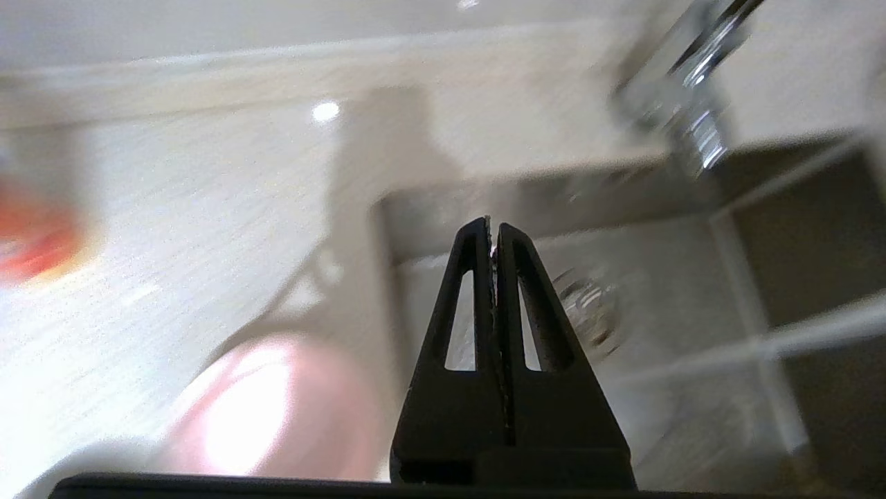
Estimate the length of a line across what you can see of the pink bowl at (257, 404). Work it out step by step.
Actual span ≈ 13.2 cm
Edges: (177, 401), (378, 409)
Apparent span = √((378 − 177)² + (409 − 401)²) = 201 px
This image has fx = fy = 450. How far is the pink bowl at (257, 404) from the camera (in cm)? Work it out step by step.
Depth = focal length × actual span ÷ apparent span = 450 × 13.2 ÷ 201 = 29.6 cm
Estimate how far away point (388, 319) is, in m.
0.342
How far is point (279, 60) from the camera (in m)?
0.358
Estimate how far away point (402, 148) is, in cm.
37.2
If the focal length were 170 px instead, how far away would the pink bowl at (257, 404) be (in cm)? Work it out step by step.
Depth = focal length × actual span ÷ apparent span = 170 × 13.2 ÷ 201 = 11.2 cm
